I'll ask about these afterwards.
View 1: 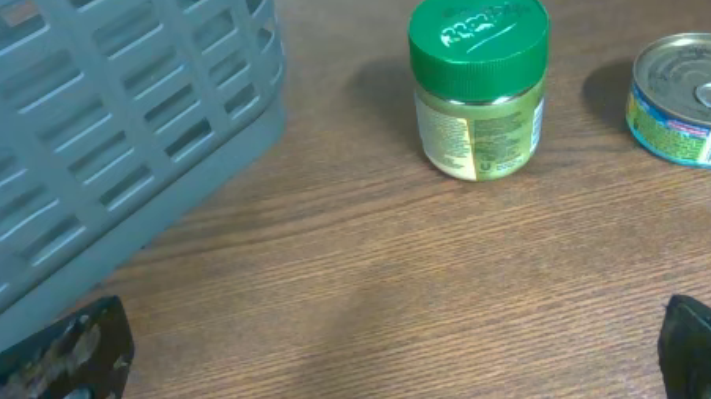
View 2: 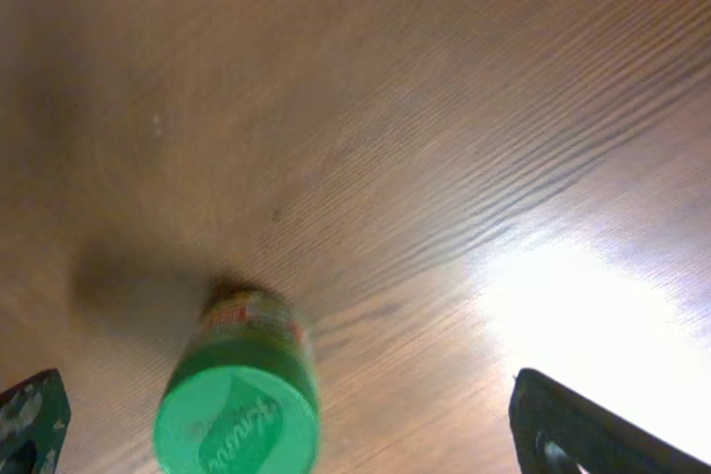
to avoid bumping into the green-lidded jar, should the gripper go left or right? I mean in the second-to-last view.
left
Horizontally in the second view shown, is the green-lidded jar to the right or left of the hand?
left
